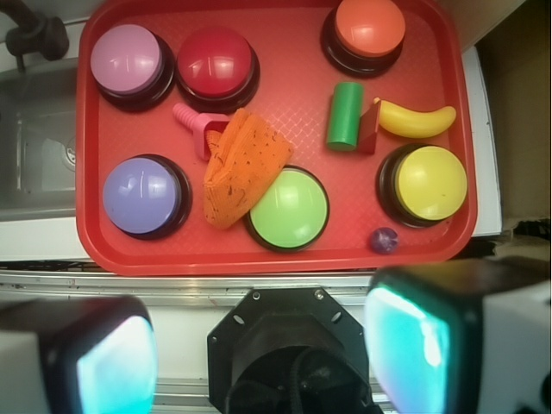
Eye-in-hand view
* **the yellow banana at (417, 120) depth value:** 277 mm
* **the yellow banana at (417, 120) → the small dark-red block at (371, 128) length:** 60 mm
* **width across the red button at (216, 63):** 74 mm
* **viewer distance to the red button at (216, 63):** 262 mm
